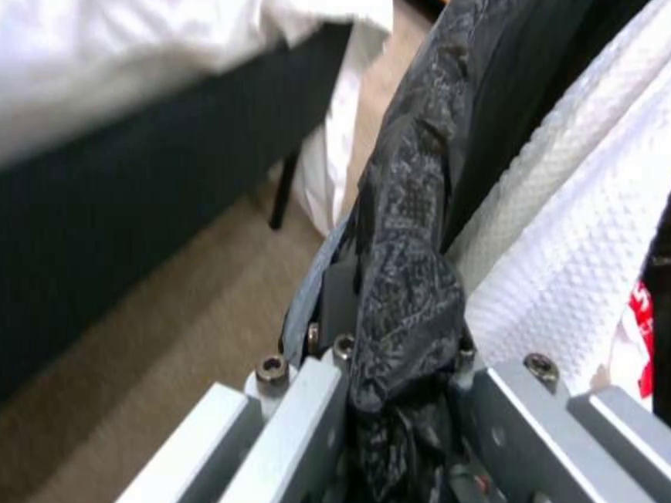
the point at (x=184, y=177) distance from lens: 14.9in
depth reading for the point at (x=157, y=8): 9.6in
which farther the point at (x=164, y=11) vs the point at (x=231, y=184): the point at (x=231, y=184)
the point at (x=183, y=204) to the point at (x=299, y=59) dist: 7.8in
